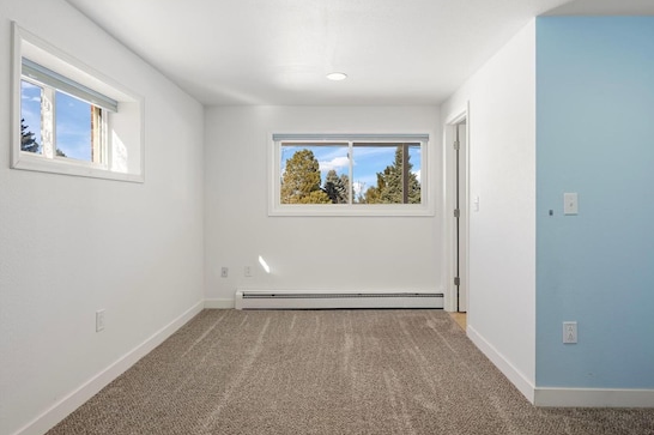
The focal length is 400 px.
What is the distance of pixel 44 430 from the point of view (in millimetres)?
2091

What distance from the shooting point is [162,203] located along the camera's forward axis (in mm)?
3523

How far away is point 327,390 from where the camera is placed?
2542mm

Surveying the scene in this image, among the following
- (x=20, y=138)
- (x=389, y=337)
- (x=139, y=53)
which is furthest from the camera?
(x=389, y=337)

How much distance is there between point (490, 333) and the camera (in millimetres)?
3041

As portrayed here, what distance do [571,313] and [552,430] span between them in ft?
2.12

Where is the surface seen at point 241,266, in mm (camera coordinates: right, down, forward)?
(-968, 553, 4616)

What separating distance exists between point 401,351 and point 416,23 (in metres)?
2.37

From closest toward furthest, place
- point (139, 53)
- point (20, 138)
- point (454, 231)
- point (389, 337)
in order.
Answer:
point (20, 138), point (139, 53), point (389, 337), point (454, 231)

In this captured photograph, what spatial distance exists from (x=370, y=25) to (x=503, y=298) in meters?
2.02

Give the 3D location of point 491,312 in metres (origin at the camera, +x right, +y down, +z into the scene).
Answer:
(1.23, 0.71, 3.01)

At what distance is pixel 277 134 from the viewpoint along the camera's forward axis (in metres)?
4.59

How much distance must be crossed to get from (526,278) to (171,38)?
8.98 ft

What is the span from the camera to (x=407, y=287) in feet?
15.1

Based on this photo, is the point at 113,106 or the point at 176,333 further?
the point at 176,333

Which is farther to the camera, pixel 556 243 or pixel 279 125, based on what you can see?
pixel 279 125

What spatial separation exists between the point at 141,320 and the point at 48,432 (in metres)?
1.09

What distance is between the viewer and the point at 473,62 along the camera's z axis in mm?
3092

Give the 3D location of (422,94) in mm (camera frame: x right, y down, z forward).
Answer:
(968, -1254, 4036)

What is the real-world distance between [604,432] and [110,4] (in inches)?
136

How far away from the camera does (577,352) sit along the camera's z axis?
234cm

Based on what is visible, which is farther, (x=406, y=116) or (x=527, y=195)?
(x=406, y=116)

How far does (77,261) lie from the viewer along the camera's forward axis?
2.33 m
